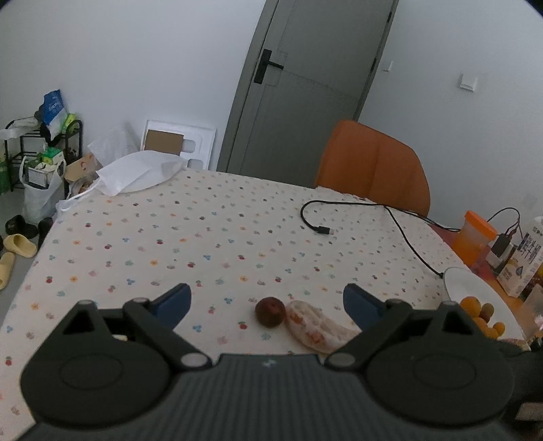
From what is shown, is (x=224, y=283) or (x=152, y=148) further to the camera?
(x=152, y=148)

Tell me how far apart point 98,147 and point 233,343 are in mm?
1457

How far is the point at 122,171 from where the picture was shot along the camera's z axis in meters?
0.28

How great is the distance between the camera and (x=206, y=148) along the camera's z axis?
1513 mm

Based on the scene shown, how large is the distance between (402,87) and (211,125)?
3.987ft

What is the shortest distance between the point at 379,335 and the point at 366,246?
32.0 cm

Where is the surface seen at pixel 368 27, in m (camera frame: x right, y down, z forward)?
(0.686, -1.374, 1.237)

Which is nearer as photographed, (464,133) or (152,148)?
(464,133)

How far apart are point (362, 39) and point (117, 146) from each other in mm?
1712

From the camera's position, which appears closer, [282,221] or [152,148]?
[282,221]

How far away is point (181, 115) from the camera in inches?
54.80

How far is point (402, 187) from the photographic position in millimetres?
774

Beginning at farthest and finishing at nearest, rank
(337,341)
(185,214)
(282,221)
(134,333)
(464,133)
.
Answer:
(464,133)
(282,221)
(185,214)
(337,341)
(134,333)

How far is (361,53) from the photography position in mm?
1351

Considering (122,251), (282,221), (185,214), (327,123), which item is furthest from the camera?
(327,123)

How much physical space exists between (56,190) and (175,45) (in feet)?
3.55

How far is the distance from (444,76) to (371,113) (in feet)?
2.06

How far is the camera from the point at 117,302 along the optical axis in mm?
168

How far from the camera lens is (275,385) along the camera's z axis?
50mm

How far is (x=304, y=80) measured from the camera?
141.3 centimetres

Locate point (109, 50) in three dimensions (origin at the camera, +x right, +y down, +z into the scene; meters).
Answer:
(-0.963, -1.063, 1.010)

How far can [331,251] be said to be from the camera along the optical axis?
1.070ft

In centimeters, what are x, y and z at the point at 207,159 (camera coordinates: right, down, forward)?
(-39.4, -42.8, 154.2)
